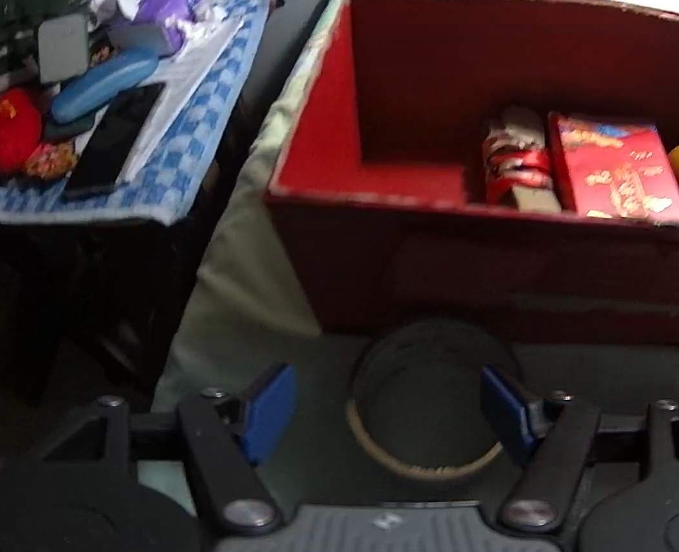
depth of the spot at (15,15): 18.0 in.
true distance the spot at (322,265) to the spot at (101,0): 21.9 in.
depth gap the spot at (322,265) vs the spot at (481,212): 2.3 in.
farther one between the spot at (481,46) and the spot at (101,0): The spot at (101,0).
